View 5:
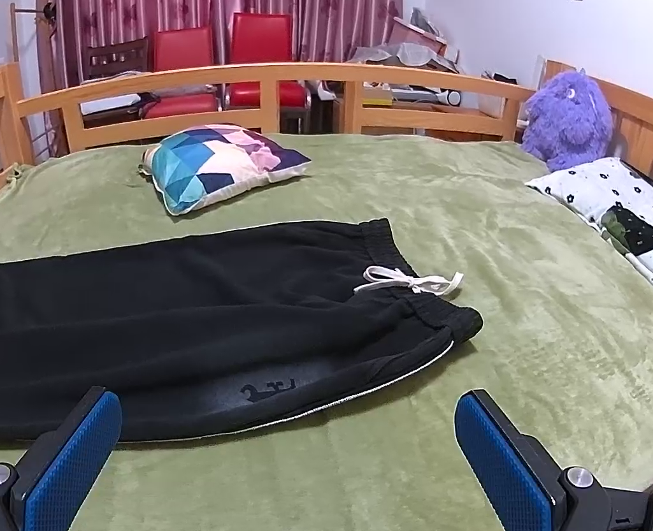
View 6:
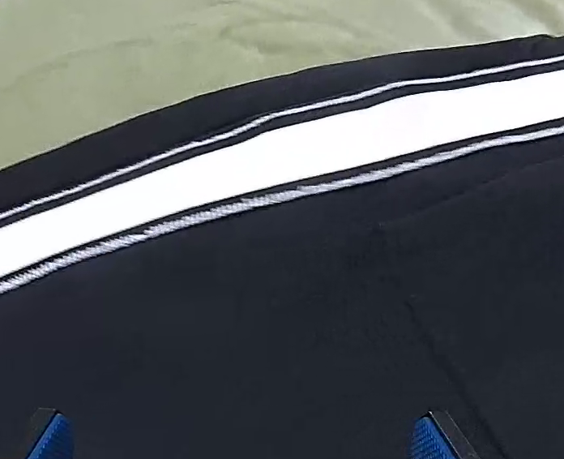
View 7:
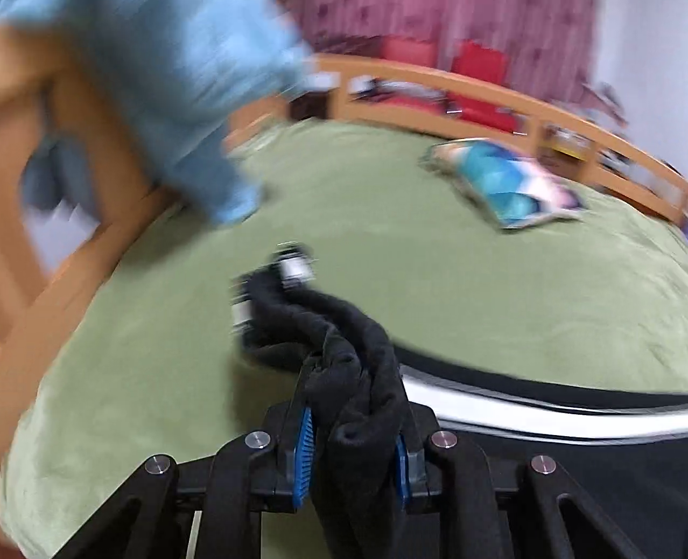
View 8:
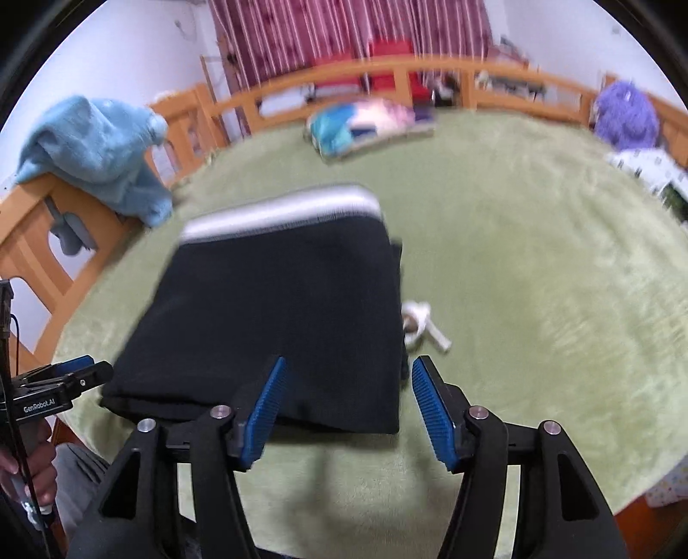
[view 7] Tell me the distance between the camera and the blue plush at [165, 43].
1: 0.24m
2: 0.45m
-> 1
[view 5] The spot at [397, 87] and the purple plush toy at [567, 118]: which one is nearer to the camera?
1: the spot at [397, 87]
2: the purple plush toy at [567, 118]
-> 2
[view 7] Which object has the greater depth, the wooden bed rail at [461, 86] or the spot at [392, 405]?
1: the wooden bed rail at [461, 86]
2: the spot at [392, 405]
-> 1
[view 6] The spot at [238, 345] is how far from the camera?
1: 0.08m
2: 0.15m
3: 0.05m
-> 2
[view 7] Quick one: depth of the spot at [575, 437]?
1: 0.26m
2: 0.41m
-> 1
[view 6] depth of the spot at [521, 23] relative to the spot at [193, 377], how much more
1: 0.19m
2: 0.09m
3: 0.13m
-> 1
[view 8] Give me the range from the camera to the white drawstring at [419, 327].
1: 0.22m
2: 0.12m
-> 1
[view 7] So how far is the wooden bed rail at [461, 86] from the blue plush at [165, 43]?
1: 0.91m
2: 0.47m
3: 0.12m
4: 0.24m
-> 1
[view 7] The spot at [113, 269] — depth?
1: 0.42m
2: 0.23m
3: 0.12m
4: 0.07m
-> 1
